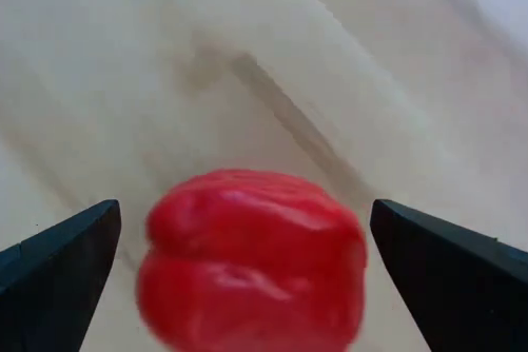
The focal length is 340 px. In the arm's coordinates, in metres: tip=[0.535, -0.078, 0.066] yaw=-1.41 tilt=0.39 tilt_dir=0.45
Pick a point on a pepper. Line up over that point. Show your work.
Pepper: pixel (249, 262)
Going straight down, the gripper lands at: (255, 212)
Error right in the picture ≈ -0.002 m
Error up in the picture ≈ -0.019 m
Picture right, in the arm's axes = (cos(yaw), sin(yaw)) = (cos(-1.41), sin(-1.41)) = (0.160, -0.987)
Picture up, in the arm's axes = (-sin(yaw), cos(yaw)) = (0.987, 0.160)
Move = error right * picture right + error up * picture up = -0.002 * (0.160, -0.987) + (-0.019) * (0.987, 0.160) = (-0.019, -0.001) m
Target = tip + move = (0.535, -0.078) + (-0.019, -0.001) = (0.516, -0.079) m
Distance to move = sqrt((-0.019)^2 + (-0.001)^2) = 0.019 m
Lined up before the move (within 0.02 m)? 0.019 < 0.02, so yes
